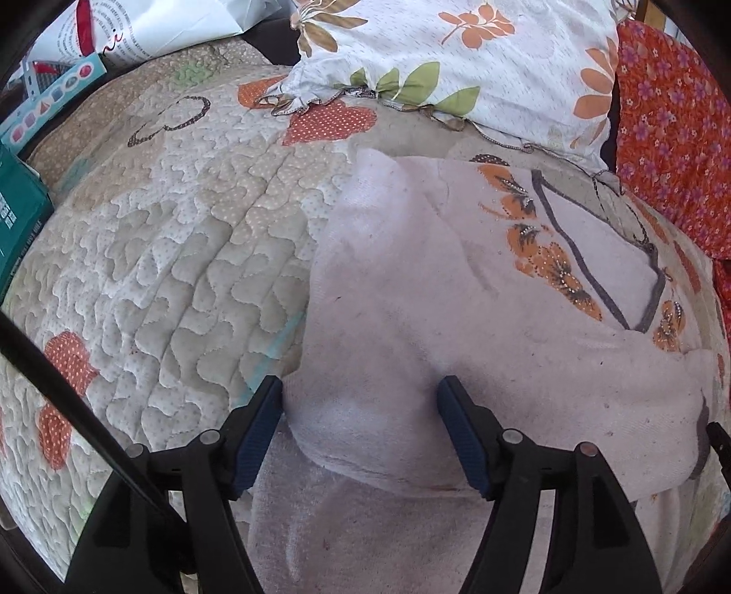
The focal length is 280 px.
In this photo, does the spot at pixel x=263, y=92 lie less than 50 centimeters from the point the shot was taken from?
Yes
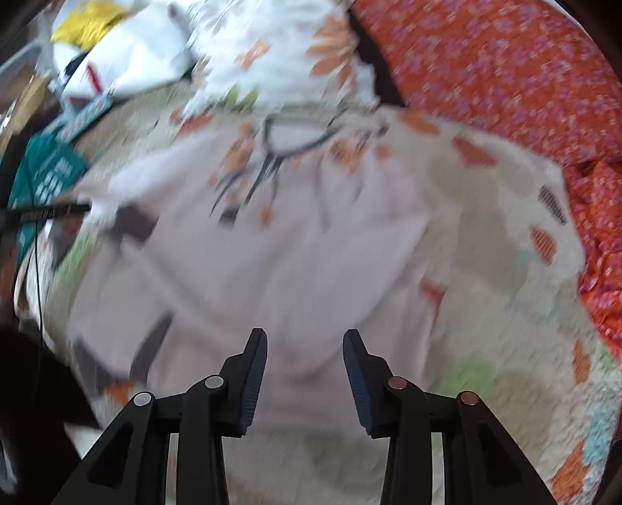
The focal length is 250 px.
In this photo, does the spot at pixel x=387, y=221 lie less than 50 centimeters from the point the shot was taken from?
Yes
